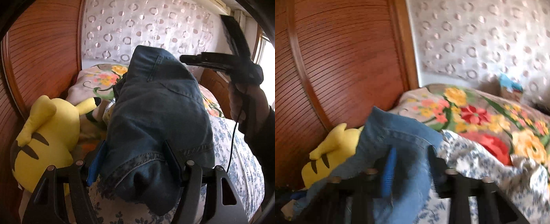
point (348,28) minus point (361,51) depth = -147 mm
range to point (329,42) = 471 mm
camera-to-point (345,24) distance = 507 mm
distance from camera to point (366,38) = 671 mm
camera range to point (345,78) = 651 mm
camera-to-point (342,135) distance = 529 mm
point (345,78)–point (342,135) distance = 346 mm
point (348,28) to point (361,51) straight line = 190 mm
